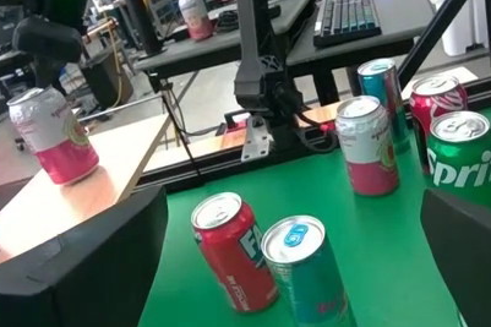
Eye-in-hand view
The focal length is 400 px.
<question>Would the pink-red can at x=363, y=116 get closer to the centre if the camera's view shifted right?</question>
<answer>Yes</answer>
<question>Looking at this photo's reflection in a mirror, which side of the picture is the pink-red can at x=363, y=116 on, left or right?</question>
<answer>Left</answer>
